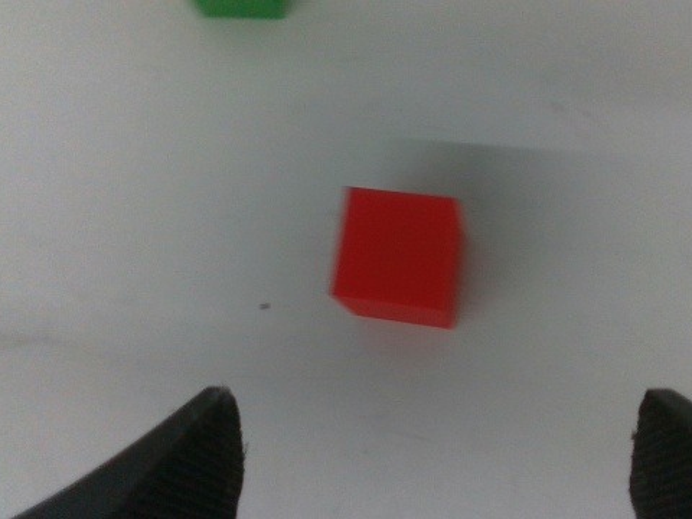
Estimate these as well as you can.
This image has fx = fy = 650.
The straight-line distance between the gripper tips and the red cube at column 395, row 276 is 0.15 m.
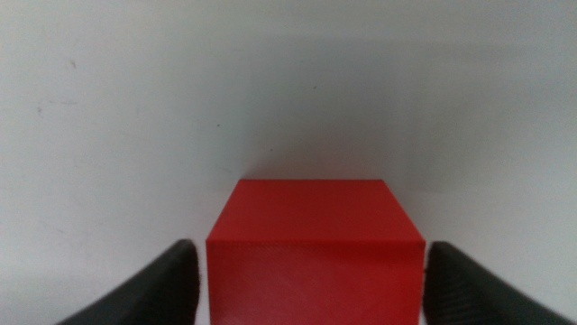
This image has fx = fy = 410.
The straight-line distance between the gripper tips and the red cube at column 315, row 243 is 0.03 m.
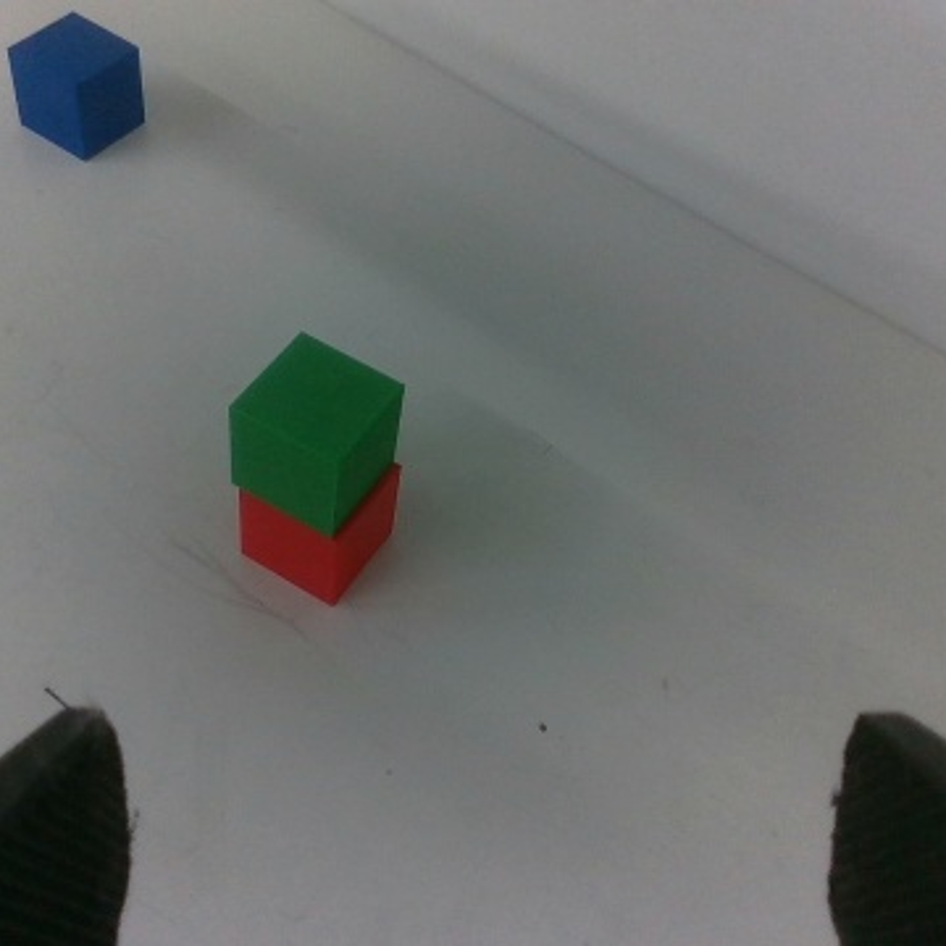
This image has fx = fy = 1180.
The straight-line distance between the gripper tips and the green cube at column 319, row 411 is 0.34 m.
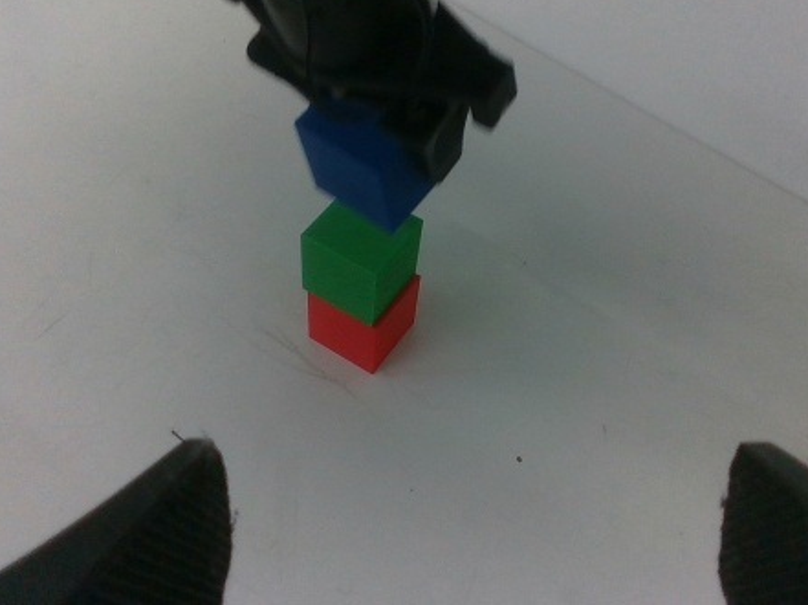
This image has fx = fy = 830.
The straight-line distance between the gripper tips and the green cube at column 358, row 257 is 0.33 m.
